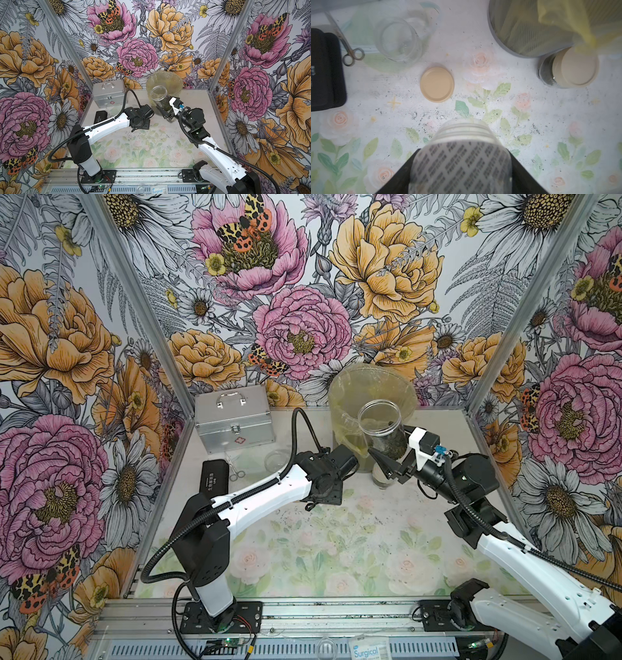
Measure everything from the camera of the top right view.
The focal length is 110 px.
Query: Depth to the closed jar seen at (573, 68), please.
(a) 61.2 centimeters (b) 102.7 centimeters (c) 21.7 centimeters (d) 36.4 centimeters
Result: (c)
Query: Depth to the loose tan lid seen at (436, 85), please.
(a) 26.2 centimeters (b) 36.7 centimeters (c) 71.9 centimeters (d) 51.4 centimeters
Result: (a)
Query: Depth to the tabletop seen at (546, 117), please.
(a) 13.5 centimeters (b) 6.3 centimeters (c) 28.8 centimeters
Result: (c)
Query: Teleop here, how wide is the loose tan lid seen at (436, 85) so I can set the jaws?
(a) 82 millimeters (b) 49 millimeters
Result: (a)
